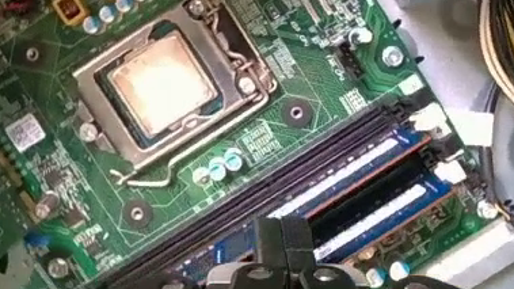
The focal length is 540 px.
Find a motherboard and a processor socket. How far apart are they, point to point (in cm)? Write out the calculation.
Motherboard: pixel (107, 46), depth ≈ 20.7 cm
Processor socket: pixel (159, 91), depth ≈ 20.6 cm
Offset across the image ≈ 2.7 cm
Depth offset = 20.7 − 20.6 = 0.1 cm
Distance = √(offset across the image² + depth offset²) = √(2.7² + 0.1²) = 2.7 cm
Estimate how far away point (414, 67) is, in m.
0.21
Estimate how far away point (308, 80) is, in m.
0.21
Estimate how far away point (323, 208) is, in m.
0.18
